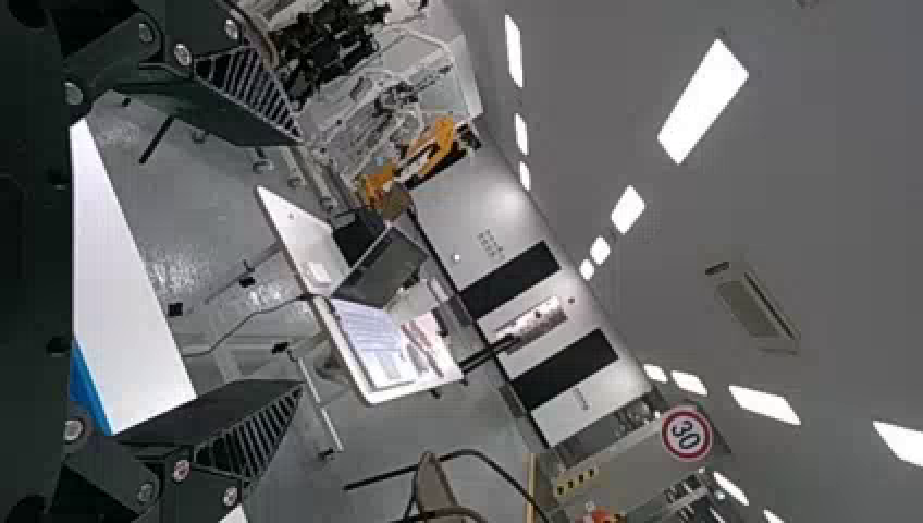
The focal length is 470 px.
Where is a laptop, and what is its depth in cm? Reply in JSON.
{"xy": [373, 282], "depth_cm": 124.7}
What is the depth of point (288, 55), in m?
3.013
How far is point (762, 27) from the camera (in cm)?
218.7
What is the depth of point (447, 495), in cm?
184.0
